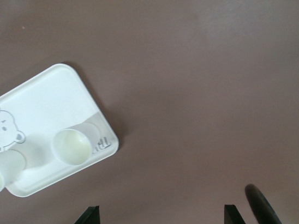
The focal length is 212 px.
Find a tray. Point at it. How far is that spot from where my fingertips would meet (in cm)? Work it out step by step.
Where the fingertips would meet: at (161, 208), depth ~ 16.4 cm
Tray: at (50, 98), depth ~ 45.2 cm
Forward = object depth - fingertip depth = 45.2 - 16.4 = 28.8 cm
Right of the fingertips ~ -26.1 cm
Down from the fingertips ~ -13.2 cm
Total distance = sqrt(forward**2 + right**2 + down**2) = sqrt(28.8**2 + (-26.1)**2 + (-13.2)**2) = 41.0 cm
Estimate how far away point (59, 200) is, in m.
0.535
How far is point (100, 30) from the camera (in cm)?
41.0
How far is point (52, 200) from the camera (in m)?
0.535
